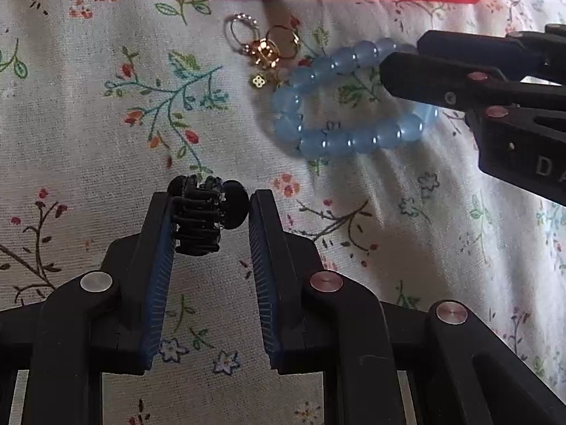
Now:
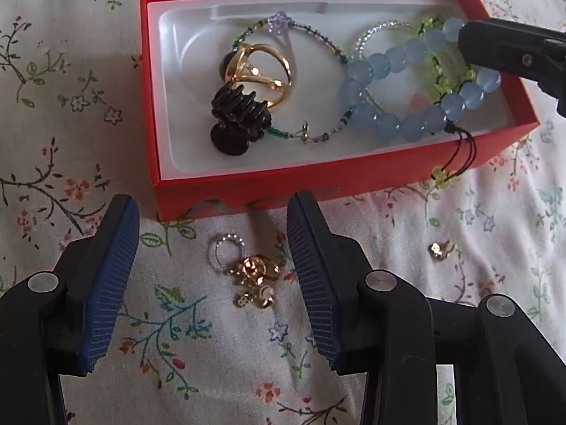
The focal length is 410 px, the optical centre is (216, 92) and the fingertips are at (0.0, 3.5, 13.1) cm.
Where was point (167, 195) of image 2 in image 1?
out of view
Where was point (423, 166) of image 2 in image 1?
out of view
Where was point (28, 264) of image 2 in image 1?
[33, 33]
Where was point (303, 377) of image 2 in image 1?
[321, 175]
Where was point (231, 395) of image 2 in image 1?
[248, 182]
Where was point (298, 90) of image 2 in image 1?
out of view
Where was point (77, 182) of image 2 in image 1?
out of view
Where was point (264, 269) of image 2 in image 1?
[278, 51]
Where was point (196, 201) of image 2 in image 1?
out of view
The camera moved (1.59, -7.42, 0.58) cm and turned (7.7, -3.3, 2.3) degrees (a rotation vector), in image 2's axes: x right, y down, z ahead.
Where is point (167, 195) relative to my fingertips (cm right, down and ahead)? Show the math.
In image 1: out of view, so can't triangulate
Estimated depth ≈ 13.5 cm
Right of the camera = (x − centre x) × depth ÷ focal length = (167 − 216) × 13.5 ÷ 410 = -1.6 cm
Down from the camera = (y − centre y) × depth ÷ focal length = (195 − 92) × 13.5 ÷ 410 = 3.4 cm
From the fingertips = (right, down, depth) − fingertips = (-1.6, 3.4, 13.5) − (0.0, 3.5, 13.1) = (-1.6, -0.1, 0.4) cm
If I closed now, would that point be between the fingertips? yes
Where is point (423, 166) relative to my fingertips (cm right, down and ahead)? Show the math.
In image 1: out of view, so can't triangulate
Estimated depth ≈ 16.0 cm
Right of the camera ≈ 9.0 cm
Down from the camera ≈ 3.2 cm
From the fingertips = (right, down, depth) − fingertips = (9.0, 3.2, 16.0) − (0.0, 3.5, 13.1) = (9.0, -0.3, 2.9) cm
If I closed now, would that point be between the fingertips? no
